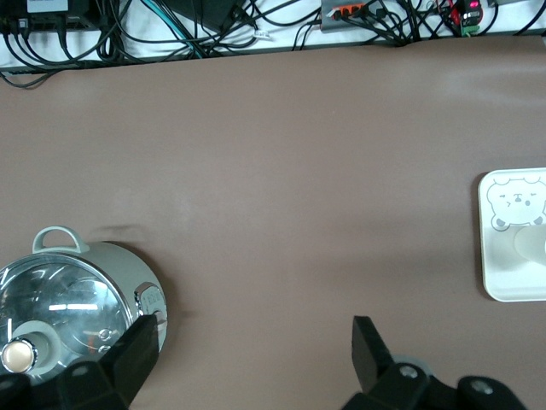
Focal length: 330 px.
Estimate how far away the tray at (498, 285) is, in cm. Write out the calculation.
Real size ≈ 22.3 cm
Opposite edges: (511, 169), (511, 301)
Size in the image = 301 - 169 = 132 px
Distance = focal length × real size / size in the image = 330 × 22.3 / 132 = 55.8 cm
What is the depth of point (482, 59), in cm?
57.4
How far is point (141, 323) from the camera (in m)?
0.140
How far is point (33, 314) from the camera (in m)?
0.500
